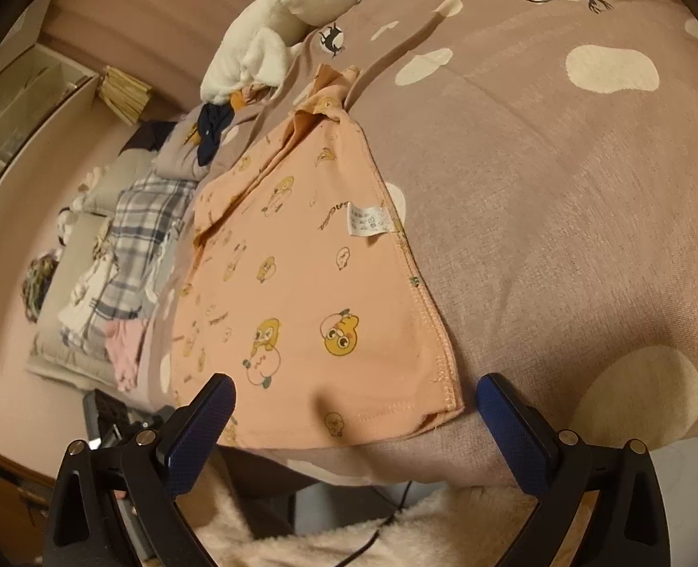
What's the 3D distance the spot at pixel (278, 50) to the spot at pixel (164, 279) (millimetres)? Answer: 650 mm.
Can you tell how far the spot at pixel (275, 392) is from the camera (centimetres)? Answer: 16.2 cm.
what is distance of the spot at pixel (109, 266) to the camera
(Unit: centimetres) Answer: 69.8 cm.
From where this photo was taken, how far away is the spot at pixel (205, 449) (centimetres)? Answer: 7.7 cm.
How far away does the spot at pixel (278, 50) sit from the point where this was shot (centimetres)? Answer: 49.3 cm.
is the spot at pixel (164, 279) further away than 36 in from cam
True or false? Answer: False.
